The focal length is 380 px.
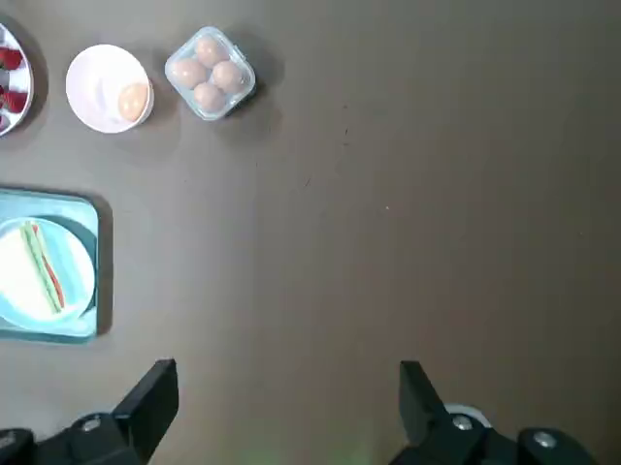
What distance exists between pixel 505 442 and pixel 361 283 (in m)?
0.523

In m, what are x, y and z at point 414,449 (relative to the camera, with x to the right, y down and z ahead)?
(0.022, 0.046, 0.080)

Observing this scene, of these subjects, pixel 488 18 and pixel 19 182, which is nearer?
pixel 488 18

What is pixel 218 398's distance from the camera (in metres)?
0.653

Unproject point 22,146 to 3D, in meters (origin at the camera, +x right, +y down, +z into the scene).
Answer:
(-0.452, -0.137, 0.583)

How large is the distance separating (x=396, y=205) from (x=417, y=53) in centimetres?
23.0

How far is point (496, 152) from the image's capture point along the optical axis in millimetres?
583

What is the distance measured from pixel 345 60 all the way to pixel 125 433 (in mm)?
567

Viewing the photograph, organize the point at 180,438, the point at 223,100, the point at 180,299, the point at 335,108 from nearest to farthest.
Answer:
1. the point at 223,100
2. the point at 335,108
3. the point at 180,299
4. the point at 180,438

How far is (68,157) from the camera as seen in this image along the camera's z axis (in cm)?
58.5

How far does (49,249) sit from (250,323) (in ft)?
1.107

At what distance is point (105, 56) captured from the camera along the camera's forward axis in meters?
0.538

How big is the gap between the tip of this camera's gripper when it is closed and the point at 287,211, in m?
0.454

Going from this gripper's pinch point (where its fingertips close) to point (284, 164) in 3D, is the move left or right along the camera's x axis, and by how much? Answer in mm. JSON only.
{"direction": "left", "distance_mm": 34}

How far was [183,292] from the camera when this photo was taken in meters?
0.622

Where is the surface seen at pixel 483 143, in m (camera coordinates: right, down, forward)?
(0.267, -0.141, 0.581)

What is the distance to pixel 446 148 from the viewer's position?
1.910 feet

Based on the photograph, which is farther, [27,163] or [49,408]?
[49,408]

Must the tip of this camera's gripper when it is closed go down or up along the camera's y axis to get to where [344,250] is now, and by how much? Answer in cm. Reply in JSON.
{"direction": "up", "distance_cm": 2.8}

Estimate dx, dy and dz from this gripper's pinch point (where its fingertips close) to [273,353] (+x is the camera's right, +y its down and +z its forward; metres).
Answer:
(-0.057, 0.148, 0.484)

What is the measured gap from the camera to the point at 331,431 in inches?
26.13

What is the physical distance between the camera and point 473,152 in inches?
22.95

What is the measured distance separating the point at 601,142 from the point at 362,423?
0.605m

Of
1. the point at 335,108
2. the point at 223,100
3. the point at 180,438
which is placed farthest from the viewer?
the point at 180,438

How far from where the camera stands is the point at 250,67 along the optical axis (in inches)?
21.00

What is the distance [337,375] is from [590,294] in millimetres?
445
